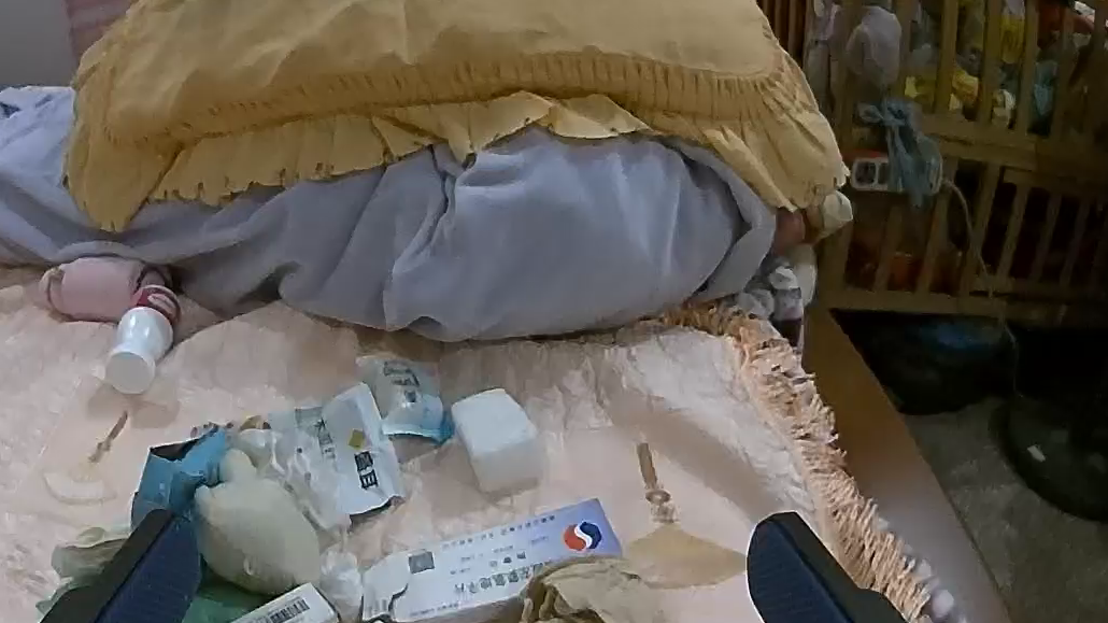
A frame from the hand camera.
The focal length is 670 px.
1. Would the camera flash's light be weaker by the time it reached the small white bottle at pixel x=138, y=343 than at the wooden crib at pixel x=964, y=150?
No
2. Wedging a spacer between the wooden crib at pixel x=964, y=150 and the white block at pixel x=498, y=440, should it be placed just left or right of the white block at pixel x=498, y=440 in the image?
Right
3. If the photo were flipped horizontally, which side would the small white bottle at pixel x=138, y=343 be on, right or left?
Right
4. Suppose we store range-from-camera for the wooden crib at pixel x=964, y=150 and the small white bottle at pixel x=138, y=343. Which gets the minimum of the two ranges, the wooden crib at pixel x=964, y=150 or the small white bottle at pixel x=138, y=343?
The small white bottle
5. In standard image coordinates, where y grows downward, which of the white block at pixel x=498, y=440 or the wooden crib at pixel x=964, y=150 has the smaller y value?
The wooden crib
